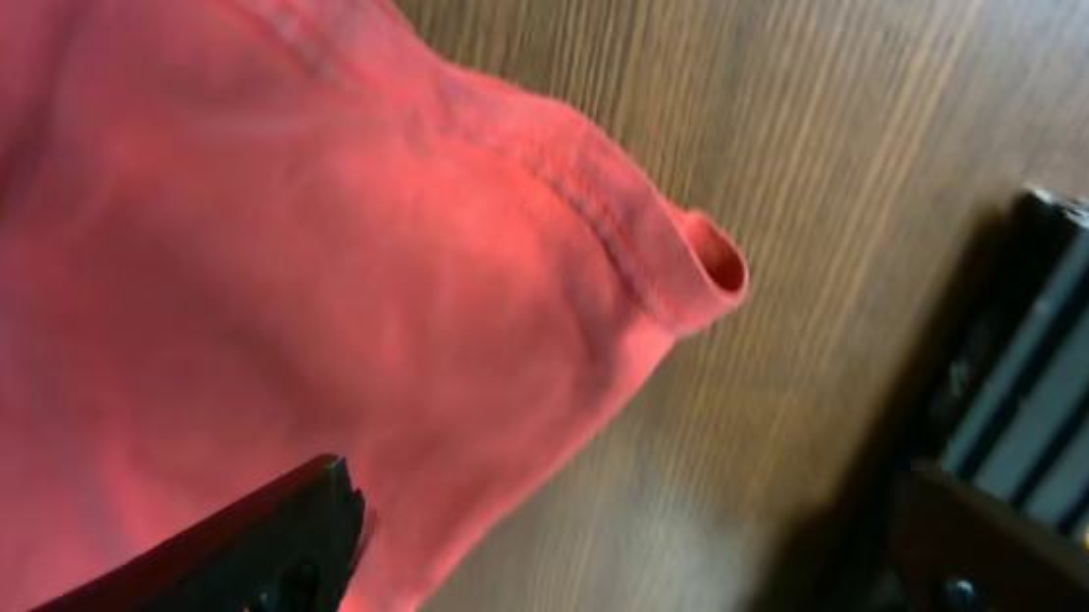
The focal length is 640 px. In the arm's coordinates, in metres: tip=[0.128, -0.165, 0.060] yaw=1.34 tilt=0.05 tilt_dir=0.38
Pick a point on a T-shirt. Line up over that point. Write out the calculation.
T-shirt: at (346, 257)
Where the gripper would land: (615, 275)
Error right in the picture ≈ -0.066 m
Error up in the picture ≈ 0.002 m
Picture right, in the arm's axes = (cos(yaw), sin(yaw)) = (cos(1.34), sin(1.34)) = (0.229, 0.973)
Picture up, in the arm's axes = (-sin(yaw), cos(yaw)) = (-0.973, 0.229)
Move = error right × picture right + error up × picture up = -0.066 × (0.229, 0.973) + 0.002 × (-0.973, 0.229) = (-0.017, -0.064) m
Target = tip + move = (0.128, -0.165) + (-0.017, -0.064) = (0.111, -0.229) m
Distance to move = √((-0.017)² + (-0.064)²) = 0.066 m
Lined up before the move (within 0.02 m)? 0.066 ≥ 0.02, so no
